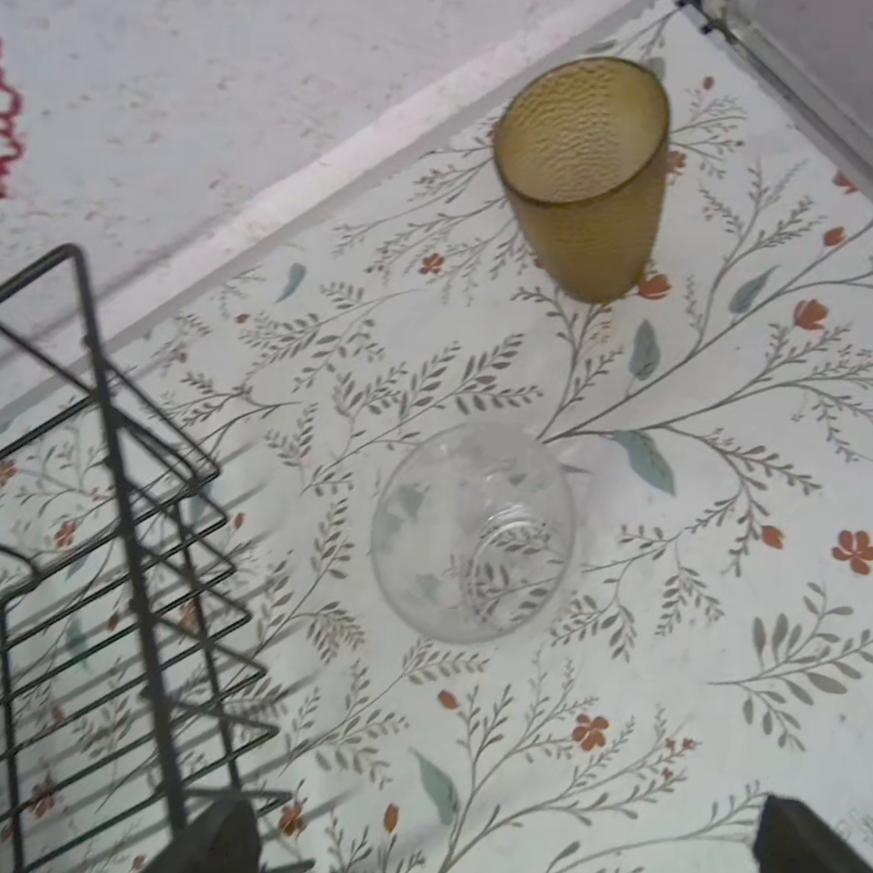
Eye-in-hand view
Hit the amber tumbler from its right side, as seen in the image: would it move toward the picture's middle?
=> Yes.
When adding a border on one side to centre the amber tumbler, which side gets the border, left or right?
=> Right.
